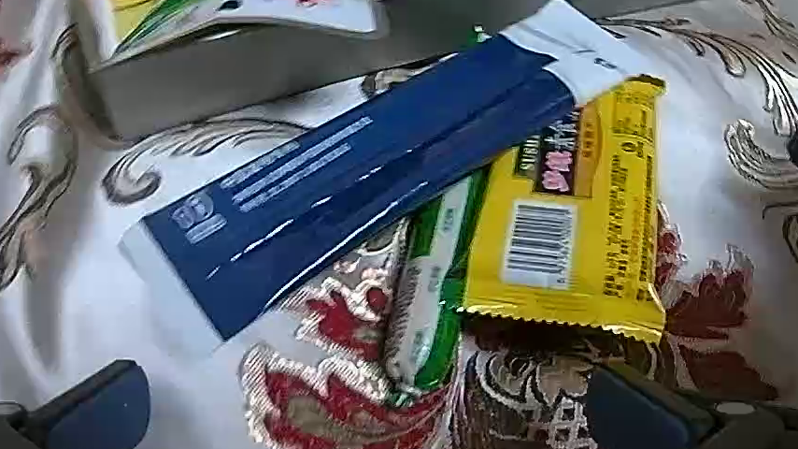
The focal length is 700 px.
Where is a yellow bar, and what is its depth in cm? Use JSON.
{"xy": [578, 224], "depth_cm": 17.6}
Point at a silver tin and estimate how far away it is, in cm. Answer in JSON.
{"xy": [457, 19], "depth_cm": 24.2}
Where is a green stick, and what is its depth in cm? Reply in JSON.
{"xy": [429, 290], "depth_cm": 17.5}
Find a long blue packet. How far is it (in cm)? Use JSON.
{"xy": [363, 168], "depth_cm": 18.6}
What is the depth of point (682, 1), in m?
0.286
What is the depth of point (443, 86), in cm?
20.3
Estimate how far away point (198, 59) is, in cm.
21.5
